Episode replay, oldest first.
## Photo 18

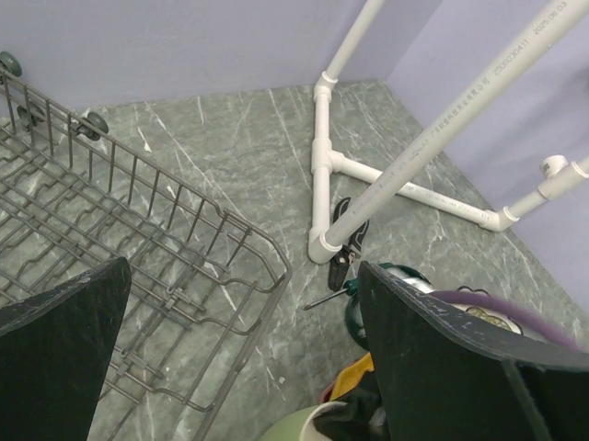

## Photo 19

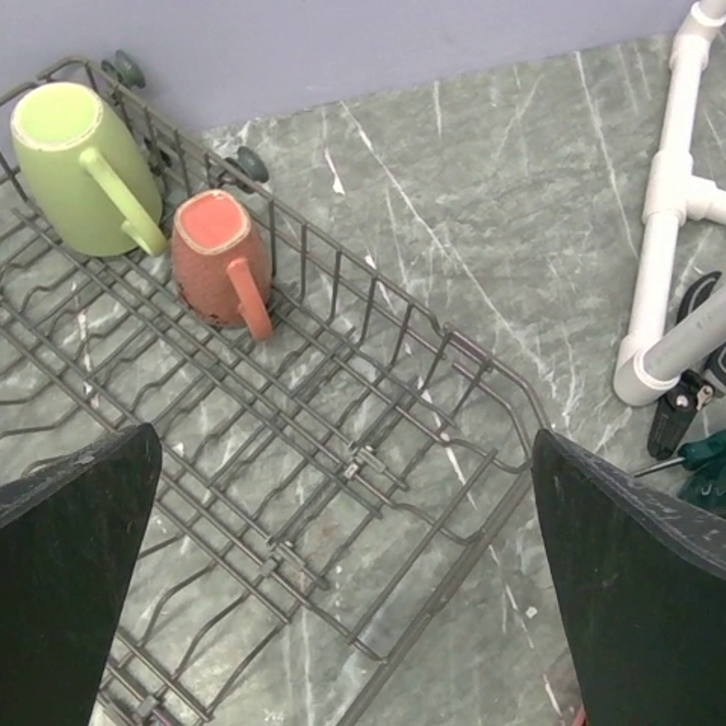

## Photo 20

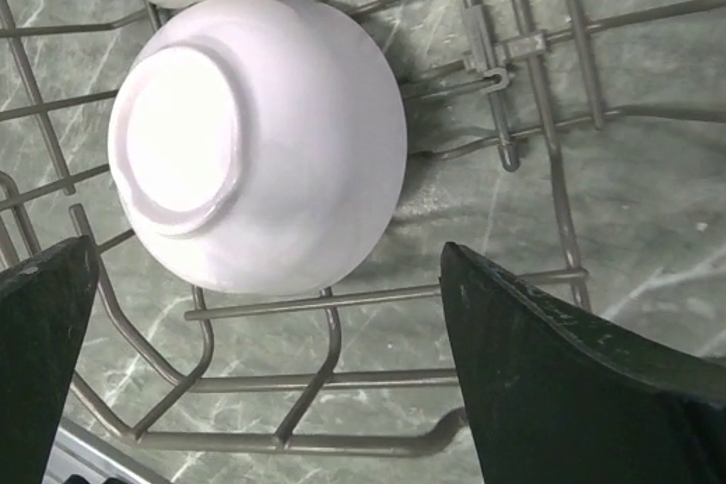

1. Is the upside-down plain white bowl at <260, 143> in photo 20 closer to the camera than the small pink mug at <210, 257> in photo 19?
Yes.
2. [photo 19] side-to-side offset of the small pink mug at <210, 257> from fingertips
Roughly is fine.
Left by 0.09 metres.
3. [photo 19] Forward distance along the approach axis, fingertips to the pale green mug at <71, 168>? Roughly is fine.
Around 0.27 metres.
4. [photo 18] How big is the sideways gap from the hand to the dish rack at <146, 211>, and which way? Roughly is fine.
Left by 0.14 metres.
